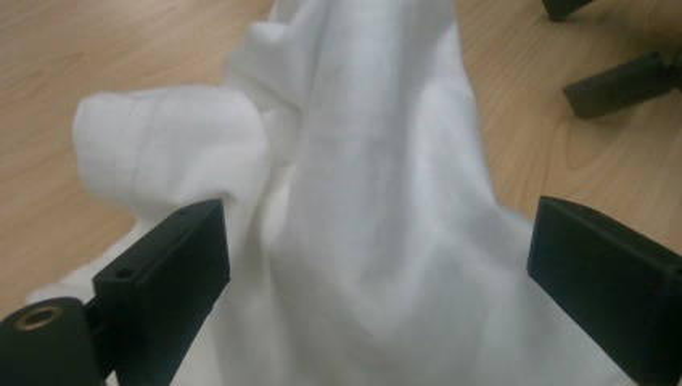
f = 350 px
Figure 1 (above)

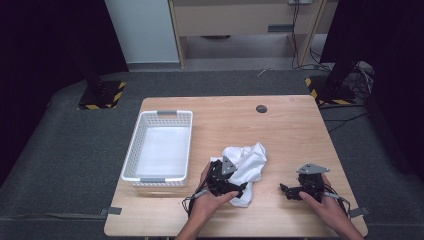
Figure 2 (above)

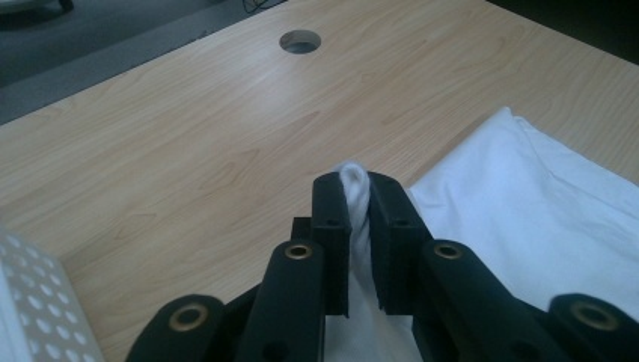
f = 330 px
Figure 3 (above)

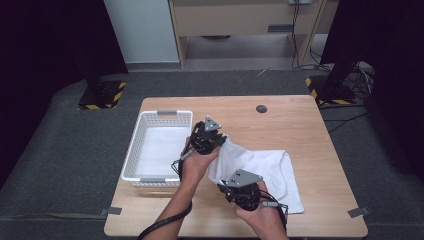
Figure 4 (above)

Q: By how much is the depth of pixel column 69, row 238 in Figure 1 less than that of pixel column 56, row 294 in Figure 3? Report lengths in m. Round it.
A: 0.03 m
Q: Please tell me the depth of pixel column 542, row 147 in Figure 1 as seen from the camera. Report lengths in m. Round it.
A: About 0.18 m
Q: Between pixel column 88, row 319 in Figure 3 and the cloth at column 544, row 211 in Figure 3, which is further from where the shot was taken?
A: The cloth at column 544, row 211 in Figure 3
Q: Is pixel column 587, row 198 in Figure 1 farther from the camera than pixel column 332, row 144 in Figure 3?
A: No
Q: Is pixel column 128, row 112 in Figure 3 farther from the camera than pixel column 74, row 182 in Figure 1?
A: Yes
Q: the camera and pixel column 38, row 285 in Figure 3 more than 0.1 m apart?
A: Yes
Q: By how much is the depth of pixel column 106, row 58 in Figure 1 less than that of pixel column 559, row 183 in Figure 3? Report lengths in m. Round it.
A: 0.04 m
